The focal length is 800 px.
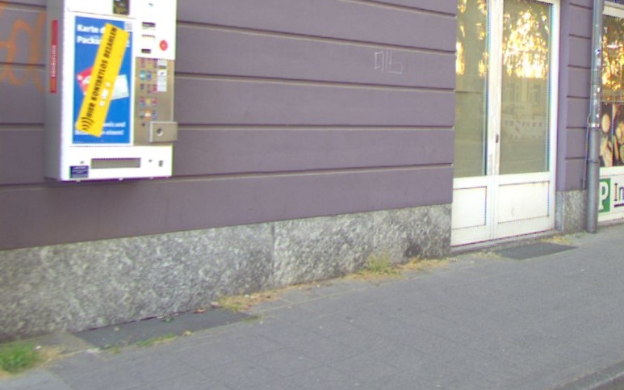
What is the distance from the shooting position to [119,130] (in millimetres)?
4392

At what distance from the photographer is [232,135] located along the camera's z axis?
5271 millimetres

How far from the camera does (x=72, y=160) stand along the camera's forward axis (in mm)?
4204

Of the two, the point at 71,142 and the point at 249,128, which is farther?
the point at 249,128

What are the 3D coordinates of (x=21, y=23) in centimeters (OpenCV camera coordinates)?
(-155, -89, 423)

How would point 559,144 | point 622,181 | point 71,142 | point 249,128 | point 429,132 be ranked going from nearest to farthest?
point 71,142, point 249,128, point 429,132, point 559,144, point 622,181

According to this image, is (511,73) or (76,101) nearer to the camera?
(76,101)

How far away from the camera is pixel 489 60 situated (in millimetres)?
7478

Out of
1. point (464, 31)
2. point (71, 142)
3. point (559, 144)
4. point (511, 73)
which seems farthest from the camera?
point (559, 144)

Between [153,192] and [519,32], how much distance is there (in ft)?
14.7

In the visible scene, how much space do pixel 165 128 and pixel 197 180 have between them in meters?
0.66

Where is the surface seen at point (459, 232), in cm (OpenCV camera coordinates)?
(133, 32, 727)

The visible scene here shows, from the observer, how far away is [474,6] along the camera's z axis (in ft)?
23.9

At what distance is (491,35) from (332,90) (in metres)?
2.31

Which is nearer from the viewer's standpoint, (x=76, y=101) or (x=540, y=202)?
(x=76, y=101)

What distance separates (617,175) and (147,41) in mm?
6679

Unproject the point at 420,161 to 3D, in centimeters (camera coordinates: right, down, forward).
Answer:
(91, -27, 664)

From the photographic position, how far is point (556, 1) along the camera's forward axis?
8.11 m

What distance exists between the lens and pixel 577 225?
8.49 meters

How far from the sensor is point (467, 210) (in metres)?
7.38

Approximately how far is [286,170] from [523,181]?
129 inches

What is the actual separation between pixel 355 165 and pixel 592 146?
3655mm

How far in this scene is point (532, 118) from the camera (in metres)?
8.09
